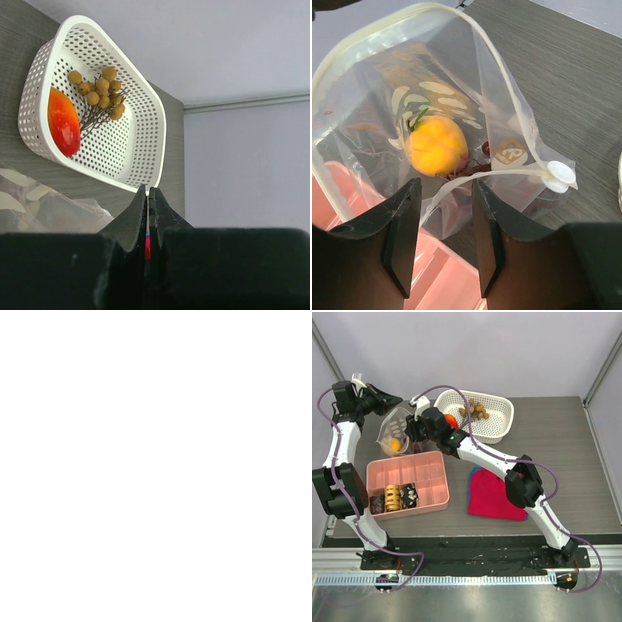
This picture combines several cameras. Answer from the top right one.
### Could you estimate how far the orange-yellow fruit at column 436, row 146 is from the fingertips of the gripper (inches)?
6 inches

